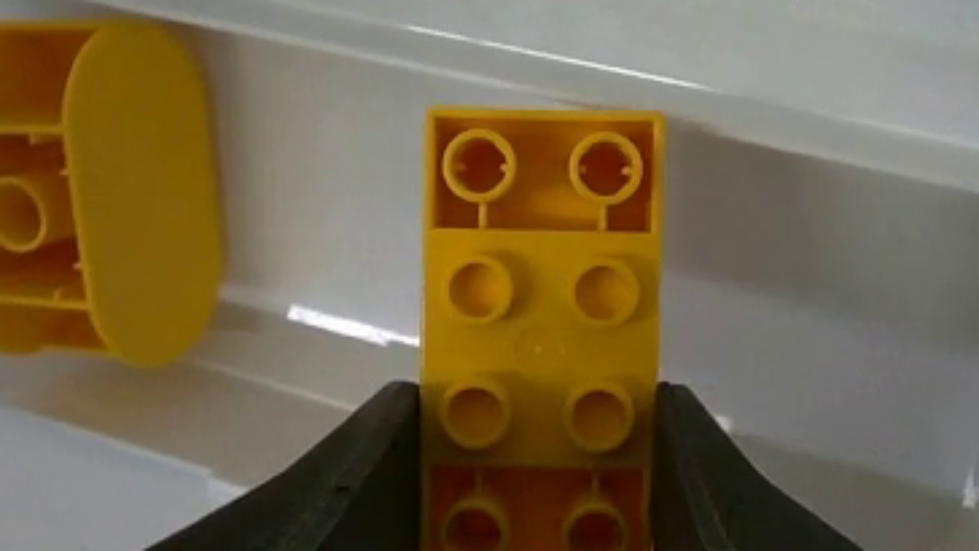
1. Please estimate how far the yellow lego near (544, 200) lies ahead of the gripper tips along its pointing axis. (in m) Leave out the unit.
0.016
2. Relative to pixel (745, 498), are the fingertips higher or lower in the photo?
higher
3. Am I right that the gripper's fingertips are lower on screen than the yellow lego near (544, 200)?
yes
